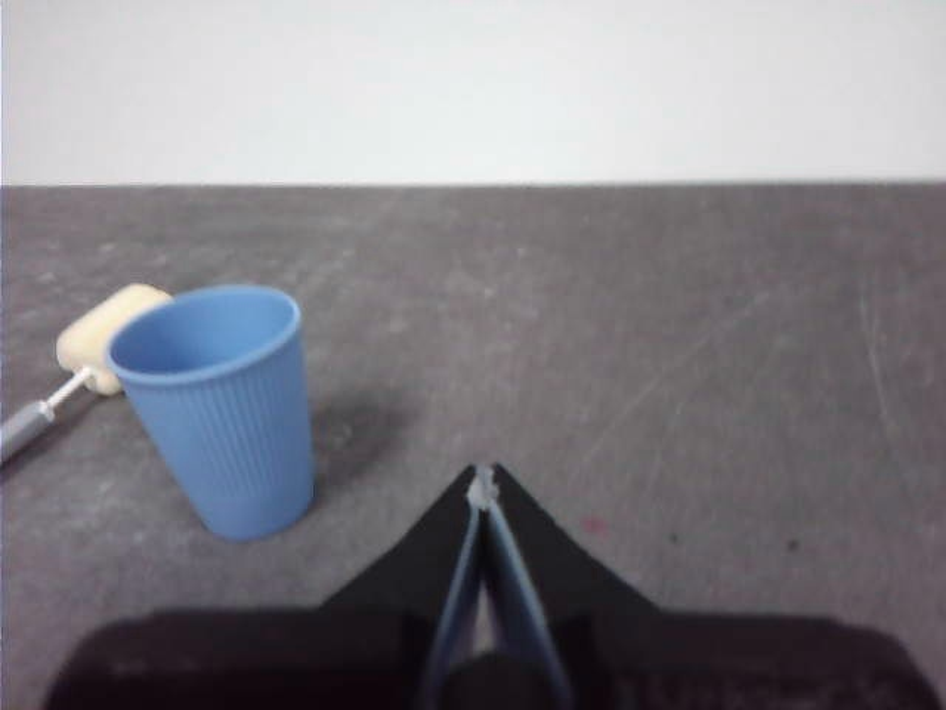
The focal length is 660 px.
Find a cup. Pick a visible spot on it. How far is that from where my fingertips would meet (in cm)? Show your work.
Where the fingertips would meet: at (484, 481), depth ~ 13.4 cm
Cup: at (216, 408), depth ~ 27.5 cm
Ahead = object depth - fingertip depth = 27.5 - 13.4 = 14.1 cm
Right of the fingertips ~ -11.0 cm
Down from the fingertips ~ -0.3 cm
Total distance = sqrt(ahead**2 + right**2 + down**2) = sqrt(14.1**2 + (-11.0)**2 + (-0.3)**2) = 17.9 cm
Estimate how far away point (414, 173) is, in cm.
76.0
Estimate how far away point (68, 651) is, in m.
0.28
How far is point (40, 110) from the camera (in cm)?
78.4
